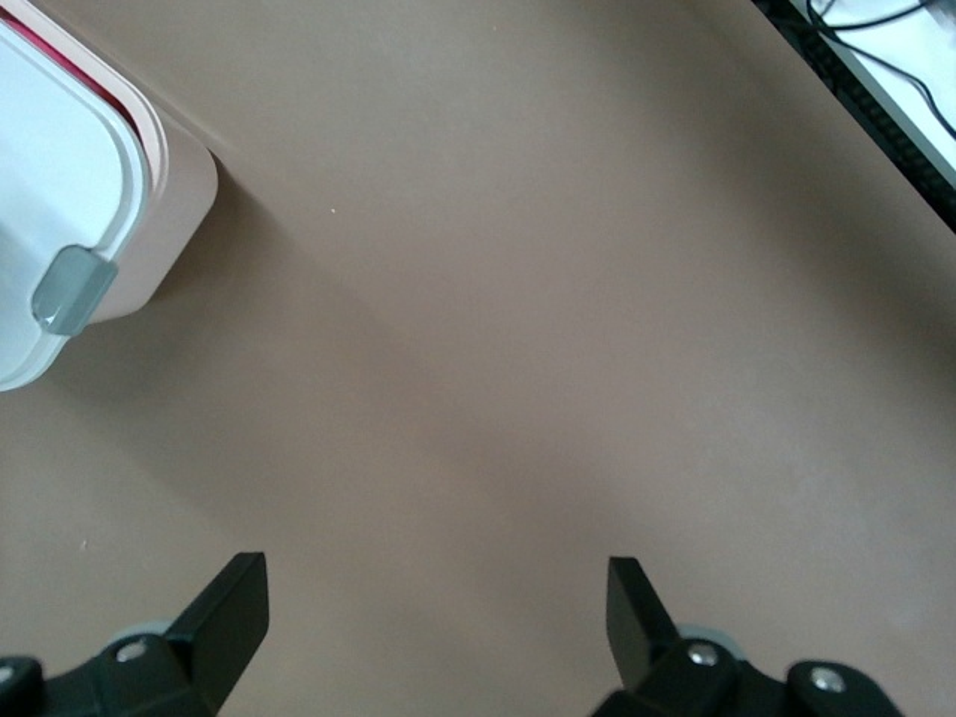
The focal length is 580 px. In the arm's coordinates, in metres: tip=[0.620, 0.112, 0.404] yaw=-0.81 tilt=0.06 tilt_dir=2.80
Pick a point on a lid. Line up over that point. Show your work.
Lid: at (70, 156)
Going straight down, the gripper lands at: (488, 363)
Gap right in the image ≈ -0.276 m
Gap up in the image ≈ 0.169 m
Image right, in the arm's axes = (cos(yaw), sin(yaw)) = (cos(-0.81), sin(-0.81)) = (0.689, -0.724)
Image up, in the arm's axes = (-sin(yaw), cos(yaw)) = (0.724, 0.689)
Move = gap right · image right + gap up · image up = -0.276 · (0.689, -0.724) + 0.169 · (0.724, 0.689) = (-0.068, 0.316) m
Target = tip + move = (0.620, 0.112) + (-0.068, 0.316) = (0.552, 0.428) m
Distance to move = √((-0.068)² + 0.316²) = 0.323 m
Already lined up (within 0.02 m)? 0.323 ≥ 0.02, so no
